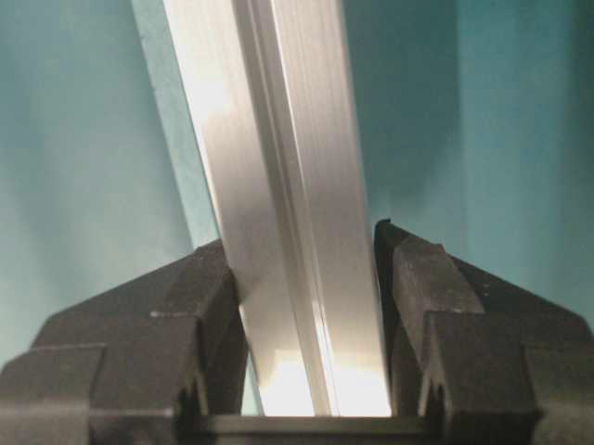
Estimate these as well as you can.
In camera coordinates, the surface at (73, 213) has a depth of 25.2 centimetres.
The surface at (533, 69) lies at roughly 23.1 centimetres from the camera.
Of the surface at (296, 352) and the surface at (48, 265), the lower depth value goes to the surface at (296, 352).
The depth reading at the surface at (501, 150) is 24.3 centimetres.
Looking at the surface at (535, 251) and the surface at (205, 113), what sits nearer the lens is the surface at (205, 113).
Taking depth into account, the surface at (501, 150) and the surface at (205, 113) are 16.5 centimetres apart.
